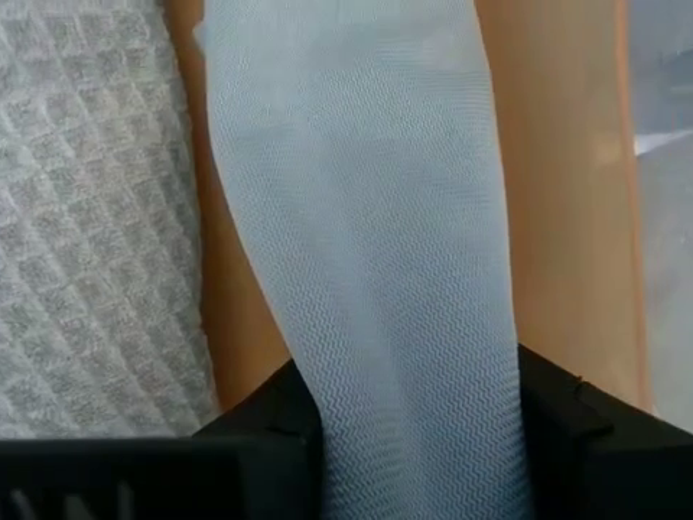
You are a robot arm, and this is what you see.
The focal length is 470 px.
ok so the spot at (x=354, y=254) and the spot at (x=178, y=356), which one is further away from the camera in this shot
the spot at (x=178, y=356)
ok so the spot at (x=201, y=367) and the spot at (x=430, y=227), which one is further away from the camera in this shot
the spot at (x=201, y=367)
ok so the spot at (x=84, y=178) and the spot at (x=387, y=474), which one is further away from the camera in this shot
the spot at (x=84, y=178)
